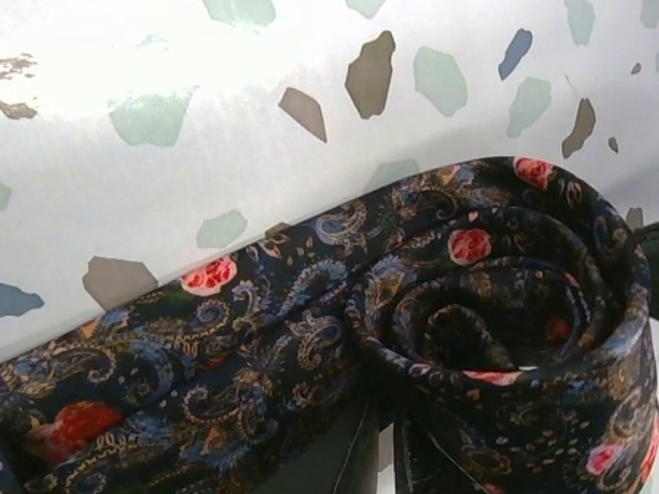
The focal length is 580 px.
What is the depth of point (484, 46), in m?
0.152
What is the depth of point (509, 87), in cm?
15.9
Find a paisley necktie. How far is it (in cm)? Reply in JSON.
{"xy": [476, 291], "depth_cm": 14.6}
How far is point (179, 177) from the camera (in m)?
0.117
